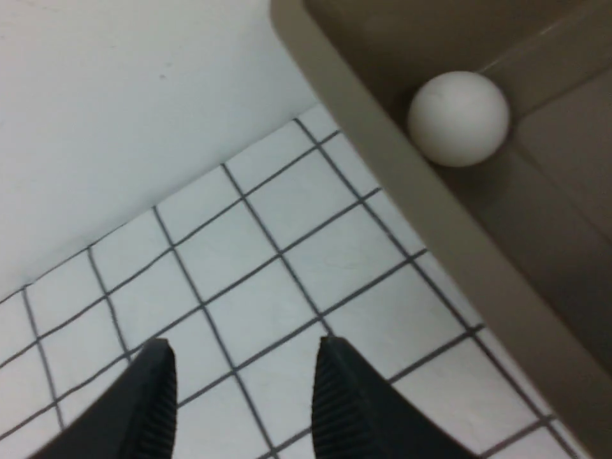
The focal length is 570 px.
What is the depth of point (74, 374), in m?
0.305
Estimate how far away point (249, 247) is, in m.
0.294
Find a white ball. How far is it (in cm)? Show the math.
Pixel: (458, 112)
Edges: (424, 84), (493, 153)
Apparent span = sqrt((493 - 424)^2 + (153 - 84)^2) = 98 px
Actual span ≈ 4.2 cm
Distance from the camera = focal length * actual span / apparent span = 570 * 4.2 / 98 = 24.4 cm
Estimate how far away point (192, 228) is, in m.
0.316
